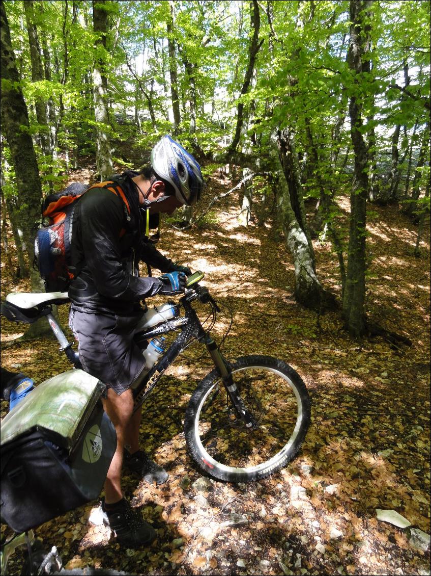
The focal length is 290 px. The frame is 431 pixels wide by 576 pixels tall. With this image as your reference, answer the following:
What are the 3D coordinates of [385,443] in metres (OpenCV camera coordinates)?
(1.92, 1.76, 3.30)

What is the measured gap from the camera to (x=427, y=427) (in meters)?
3.65

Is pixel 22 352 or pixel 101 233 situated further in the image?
pixel 22 352

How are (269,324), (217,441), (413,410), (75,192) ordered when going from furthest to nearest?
(269,324), (413,410), (217,441), (75,192)

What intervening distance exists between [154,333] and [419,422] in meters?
3.61

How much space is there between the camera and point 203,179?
109 inches

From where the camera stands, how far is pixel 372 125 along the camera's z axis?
3.98 m

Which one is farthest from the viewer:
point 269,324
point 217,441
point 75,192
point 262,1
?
point 262,1

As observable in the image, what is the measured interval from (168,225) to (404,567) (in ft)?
50.7

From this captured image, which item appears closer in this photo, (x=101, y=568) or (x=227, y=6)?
(x=101, y=568)

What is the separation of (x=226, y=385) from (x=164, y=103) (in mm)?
28543

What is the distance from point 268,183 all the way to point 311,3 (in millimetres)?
4907

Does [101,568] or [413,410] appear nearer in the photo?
[101,568]

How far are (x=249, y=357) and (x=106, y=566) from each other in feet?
6.27

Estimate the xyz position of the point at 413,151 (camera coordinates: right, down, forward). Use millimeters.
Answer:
(13963, -9602, 20578)

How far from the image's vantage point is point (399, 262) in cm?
1495

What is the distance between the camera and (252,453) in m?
3.07

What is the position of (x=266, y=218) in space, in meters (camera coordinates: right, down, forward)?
(3.46, -4.72, 19.83)

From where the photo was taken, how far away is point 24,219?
17.3 feet

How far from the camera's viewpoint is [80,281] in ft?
7.29

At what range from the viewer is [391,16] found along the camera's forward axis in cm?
972

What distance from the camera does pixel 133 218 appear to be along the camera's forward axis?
7.45ft

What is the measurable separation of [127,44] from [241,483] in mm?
30200
